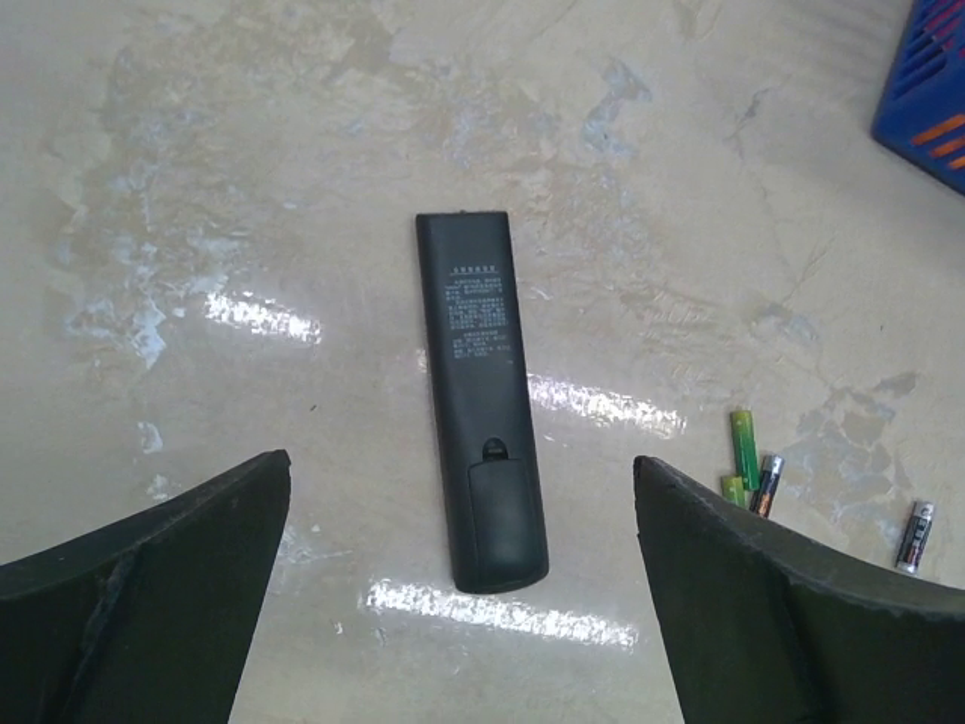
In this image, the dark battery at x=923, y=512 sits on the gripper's right.
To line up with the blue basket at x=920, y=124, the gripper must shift right.
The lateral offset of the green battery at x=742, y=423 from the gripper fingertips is 14.5 centimeters right.
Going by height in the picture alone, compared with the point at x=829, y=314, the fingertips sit lower.
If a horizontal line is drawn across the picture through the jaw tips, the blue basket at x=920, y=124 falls above it.
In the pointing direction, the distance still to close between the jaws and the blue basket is 24.6 centimeters.
